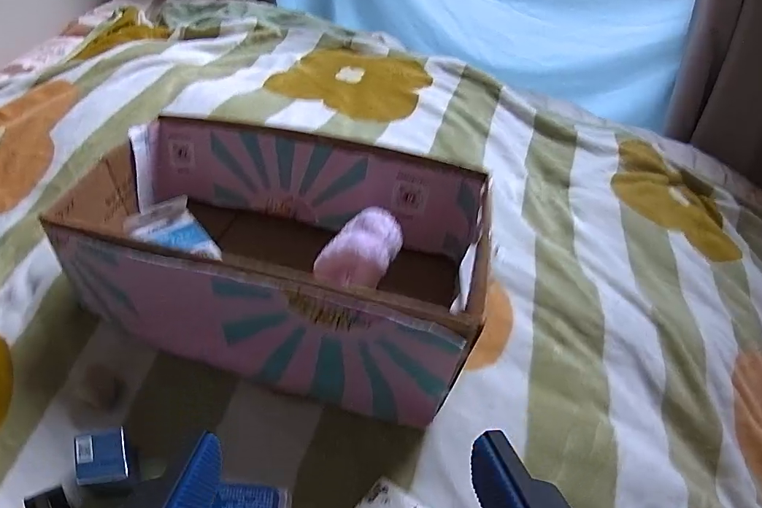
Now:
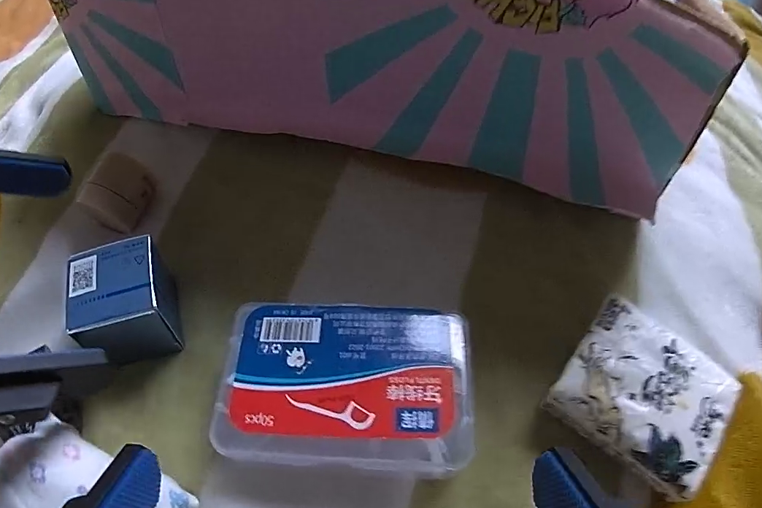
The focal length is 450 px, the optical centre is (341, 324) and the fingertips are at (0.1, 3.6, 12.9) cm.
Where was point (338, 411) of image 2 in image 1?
out of view
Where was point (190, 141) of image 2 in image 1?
[143, 351]
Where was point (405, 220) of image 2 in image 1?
[269, 424]
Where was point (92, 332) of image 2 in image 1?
[91, 484]
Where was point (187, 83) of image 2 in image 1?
[140, 316]
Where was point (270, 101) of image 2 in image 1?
[191, 340]
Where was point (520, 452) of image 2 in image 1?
out of view
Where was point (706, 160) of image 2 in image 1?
[514, 355]
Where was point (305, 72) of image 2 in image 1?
[210, 329]
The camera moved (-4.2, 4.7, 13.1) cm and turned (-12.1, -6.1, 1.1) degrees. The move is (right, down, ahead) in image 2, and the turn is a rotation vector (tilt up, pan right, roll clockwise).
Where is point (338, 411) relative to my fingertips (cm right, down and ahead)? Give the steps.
In image 1: out of view, so can't triangulate
Estimated depth ≈ 12.6 cm
Right of the camera = (x - centre x) · depth / focal length = (338 - 341) · 12.6 / 450 = -0.1 cm
Down from the camera = (y - centre y) · depth / focal length = (411 - 324) · 12.6 / 450 = 2.4 cm
From the fingertips = (right, down, depth) - fingertips = (-0.1, 2.4, 12.6) - (0.1, 3.6, 12.9) = (-0.2, -1.2, -0.3) cm
Between the fingers? maybe
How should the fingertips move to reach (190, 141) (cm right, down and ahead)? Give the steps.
In image 1: (143, 351)
Lens distortion: too large to triangulate
Estimated depth ≈ 21.2 cm
Right of the camera ≈ -8.0 cm
Down from the camera ≈ -9.6 cm
From the fingertips = (right, down, depth) - fingertips = (-8.0, -9.6, 21.2) - (0.1, 3.6, 12.9) = (-8.1, -13.2, 8.3) cm
Between the fingers? no
